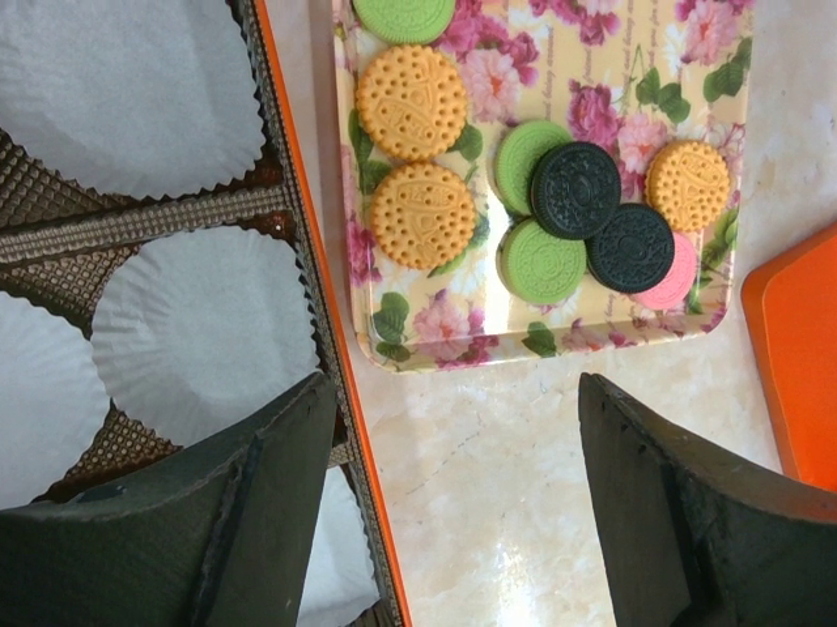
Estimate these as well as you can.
What direction, left or right, puts the gripper in line with the orange cookie @ (412, 101)? Reply in plain English. Going by the photo, left.
Left/right offset of the flower-printed rectangular tray @ (628, 68) with respect to the end effector? (Unit: cm) Reply in plain English. Estimate: 8.7 centimetres to the right.
Can you tell how far the flower-printed rectangular tray @ (628, 68) is from the camera? (Unit: cm) Reply in plain English. Depth: 28.4 centimetres.
At what distance from the camera does the orange cookie @ (412, 101) appear? (Unit: cm) Reply in plain English. It's roughly 24.3 centimetres from the lens.
